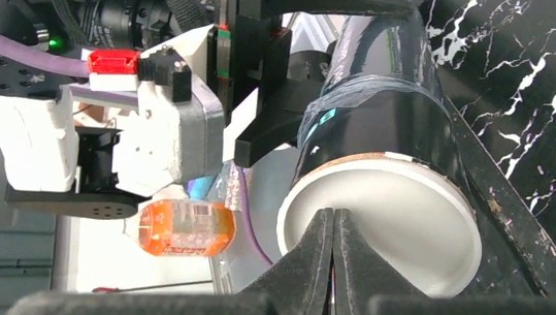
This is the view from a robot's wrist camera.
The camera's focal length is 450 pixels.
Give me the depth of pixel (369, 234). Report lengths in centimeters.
14.4

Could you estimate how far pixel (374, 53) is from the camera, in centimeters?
21.6

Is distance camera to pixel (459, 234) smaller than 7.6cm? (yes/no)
no

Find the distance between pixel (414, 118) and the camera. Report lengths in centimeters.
15.5

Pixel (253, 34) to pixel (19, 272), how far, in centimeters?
233.8

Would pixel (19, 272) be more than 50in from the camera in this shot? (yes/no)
yes

